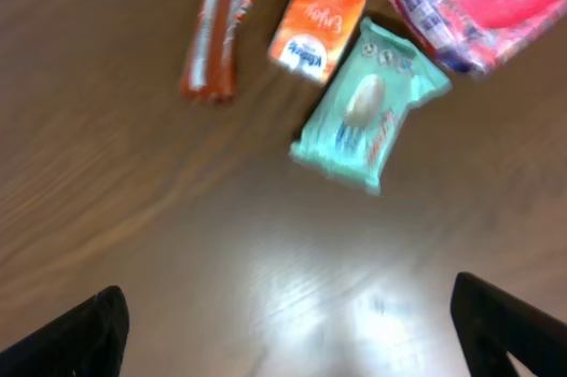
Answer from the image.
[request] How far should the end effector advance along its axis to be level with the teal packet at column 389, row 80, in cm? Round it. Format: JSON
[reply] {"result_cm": 20}
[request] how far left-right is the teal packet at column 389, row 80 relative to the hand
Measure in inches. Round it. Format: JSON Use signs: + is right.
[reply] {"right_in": 3}
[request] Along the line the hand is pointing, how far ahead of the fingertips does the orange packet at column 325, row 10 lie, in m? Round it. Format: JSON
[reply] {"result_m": 0.22}
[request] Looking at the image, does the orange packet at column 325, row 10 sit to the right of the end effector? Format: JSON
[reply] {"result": true}
